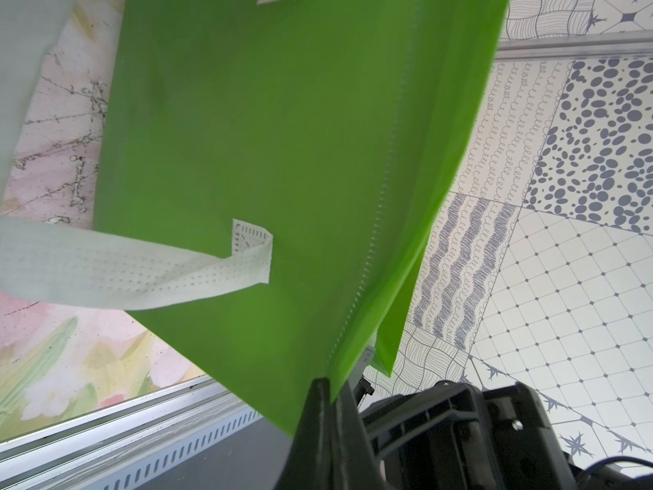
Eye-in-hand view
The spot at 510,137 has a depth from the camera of 659 millimeters.
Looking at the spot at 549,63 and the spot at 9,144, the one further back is the spot at 549,63.
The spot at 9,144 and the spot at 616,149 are 895 millimeters apart.
